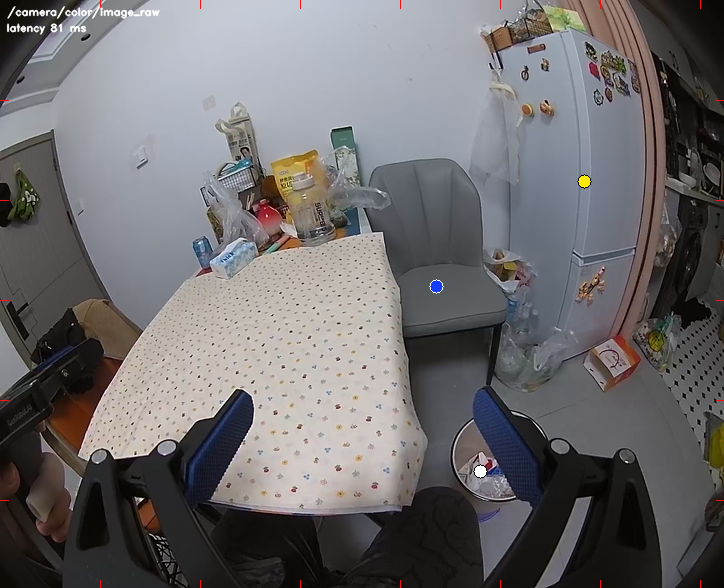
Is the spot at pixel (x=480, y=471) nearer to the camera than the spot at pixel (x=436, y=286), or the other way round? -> The spot at pixel (x=480, y=471)
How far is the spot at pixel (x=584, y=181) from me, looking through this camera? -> 635 millimeters
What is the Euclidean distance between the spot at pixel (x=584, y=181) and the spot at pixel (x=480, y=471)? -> 1000 millimeters
